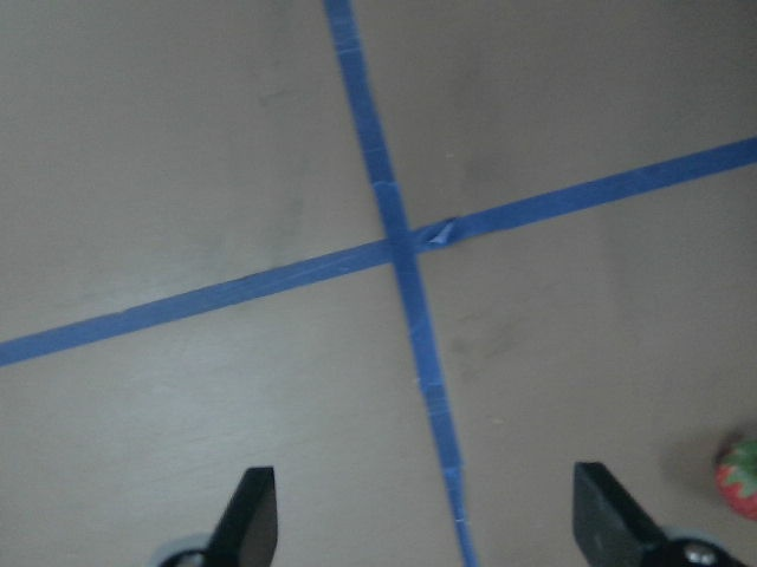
[request] The strawberry closer than 6 centimetres to the fingertips? True or false?
[reply] False
